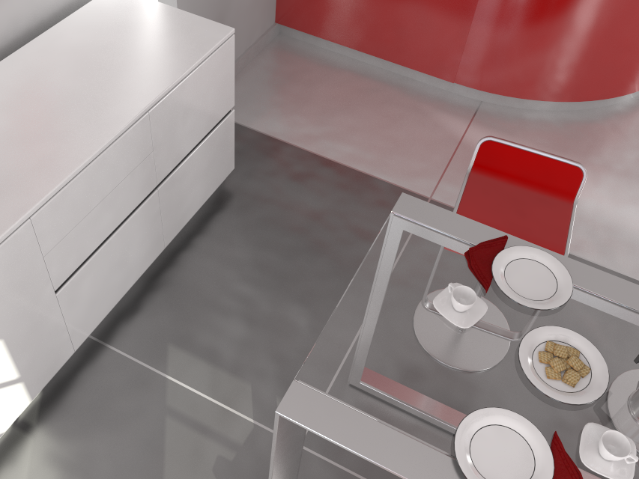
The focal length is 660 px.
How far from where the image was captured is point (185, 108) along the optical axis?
2575 millimetres

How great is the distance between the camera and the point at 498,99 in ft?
13.0

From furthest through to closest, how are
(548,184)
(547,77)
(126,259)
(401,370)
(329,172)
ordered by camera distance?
(547,77) → (329,172) → (126,259) → (548,184) → (401,370)

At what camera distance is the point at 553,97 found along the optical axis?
12.7ft

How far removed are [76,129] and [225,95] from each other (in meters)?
0.82

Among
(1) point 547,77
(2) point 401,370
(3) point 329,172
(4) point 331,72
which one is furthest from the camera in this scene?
(4) point 331,72

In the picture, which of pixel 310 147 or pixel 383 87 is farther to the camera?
pixel 383 87

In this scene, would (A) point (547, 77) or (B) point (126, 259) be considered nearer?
(B) point (126, 259)

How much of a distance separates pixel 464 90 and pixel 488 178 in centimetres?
171

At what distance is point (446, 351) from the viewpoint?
1.63 metres

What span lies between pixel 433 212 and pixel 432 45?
2.19 meters

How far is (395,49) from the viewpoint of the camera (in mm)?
3957

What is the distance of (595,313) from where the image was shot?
1748 millimetres

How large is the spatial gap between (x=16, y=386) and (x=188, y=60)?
4.36ft

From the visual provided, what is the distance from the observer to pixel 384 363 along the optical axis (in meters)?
1.59

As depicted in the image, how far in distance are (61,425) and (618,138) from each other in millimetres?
3293

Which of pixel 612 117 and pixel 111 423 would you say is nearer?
pixel 111 423

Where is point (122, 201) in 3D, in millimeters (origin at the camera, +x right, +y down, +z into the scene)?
(-724, -139, 2415)

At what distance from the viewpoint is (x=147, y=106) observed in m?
2.32

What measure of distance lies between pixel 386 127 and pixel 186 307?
63.4 inches

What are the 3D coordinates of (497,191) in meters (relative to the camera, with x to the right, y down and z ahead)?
(0.64, -0.17, 2.40)

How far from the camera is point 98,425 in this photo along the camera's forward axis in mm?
2452

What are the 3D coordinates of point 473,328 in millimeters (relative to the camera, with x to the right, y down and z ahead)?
(385, 222, 1681)
